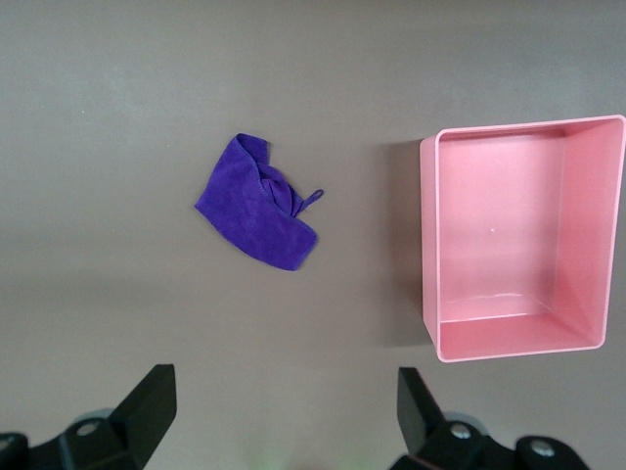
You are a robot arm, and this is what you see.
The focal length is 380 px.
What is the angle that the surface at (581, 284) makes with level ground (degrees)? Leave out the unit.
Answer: 89
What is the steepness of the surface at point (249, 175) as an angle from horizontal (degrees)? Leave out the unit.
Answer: 19
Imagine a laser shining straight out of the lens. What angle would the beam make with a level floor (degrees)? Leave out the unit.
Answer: 77
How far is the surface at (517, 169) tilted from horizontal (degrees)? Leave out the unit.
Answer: 0
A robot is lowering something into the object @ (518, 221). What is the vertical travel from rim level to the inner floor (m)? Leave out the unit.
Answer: 0.10
